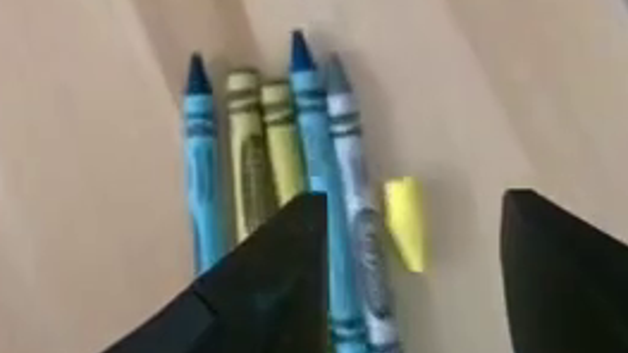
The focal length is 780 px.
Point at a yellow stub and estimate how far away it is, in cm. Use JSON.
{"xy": [402, 189], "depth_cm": 20.6}
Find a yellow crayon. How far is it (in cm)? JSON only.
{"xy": [242, 82], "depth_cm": 21.0}
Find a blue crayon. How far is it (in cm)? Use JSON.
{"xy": [349, 330], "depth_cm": 20.2}
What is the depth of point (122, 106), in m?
0.21
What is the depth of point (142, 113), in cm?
21.2
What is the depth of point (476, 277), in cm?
21.3
